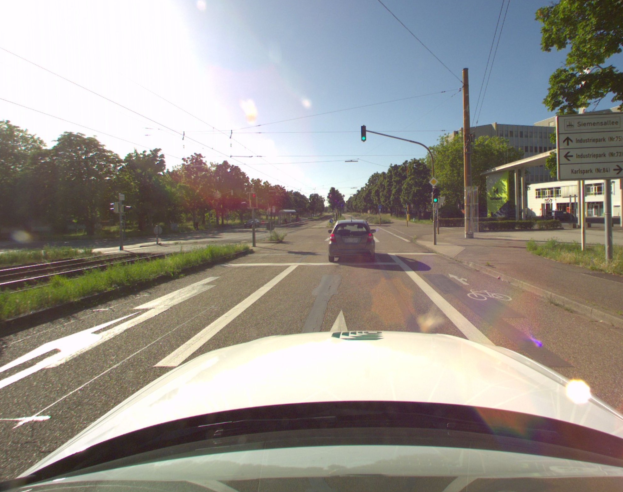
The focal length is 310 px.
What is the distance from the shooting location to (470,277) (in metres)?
7.59

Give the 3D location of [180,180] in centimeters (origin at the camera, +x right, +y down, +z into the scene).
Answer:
(-2271, -1161, 5742)

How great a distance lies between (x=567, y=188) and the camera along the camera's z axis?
59.6 meters

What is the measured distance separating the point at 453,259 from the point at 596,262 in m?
4.22

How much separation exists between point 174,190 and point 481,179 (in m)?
50.6

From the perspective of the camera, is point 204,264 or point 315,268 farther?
point 204,264

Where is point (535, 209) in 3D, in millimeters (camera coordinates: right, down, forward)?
(55870, -8682, 68925)

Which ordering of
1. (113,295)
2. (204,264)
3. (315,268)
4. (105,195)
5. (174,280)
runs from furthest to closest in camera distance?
(105,195), (204,264), (315,268), (174,280), (113,295)

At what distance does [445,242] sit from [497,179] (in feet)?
117

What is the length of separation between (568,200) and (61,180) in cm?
8714

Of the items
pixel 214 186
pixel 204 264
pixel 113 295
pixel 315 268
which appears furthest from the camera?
pixel 214 186

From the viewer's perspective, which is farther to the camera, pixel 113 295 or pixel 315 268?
pixel 315 268

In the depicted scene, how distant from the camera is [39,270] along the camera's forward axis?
1166 cm

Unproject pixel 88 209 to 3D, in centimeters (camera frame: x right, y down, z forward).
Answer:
(-2534, -441, 3942)

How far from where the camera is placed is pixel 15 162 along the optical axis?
46525 mm

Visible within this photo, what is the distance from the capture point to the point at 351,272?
8862mm

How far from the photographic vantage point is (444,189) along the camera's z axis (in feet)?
163

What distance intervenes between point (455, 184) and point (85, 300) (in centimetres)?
5641

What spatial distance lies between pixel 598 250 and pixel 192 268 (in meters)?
16.4

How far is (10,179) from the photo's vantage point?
47.0 metres

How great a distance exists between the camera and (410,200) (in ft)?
166

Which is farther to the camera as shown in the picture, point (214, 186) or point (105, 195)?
point (214, 186)

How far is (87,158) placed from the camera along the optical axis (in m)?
40.8
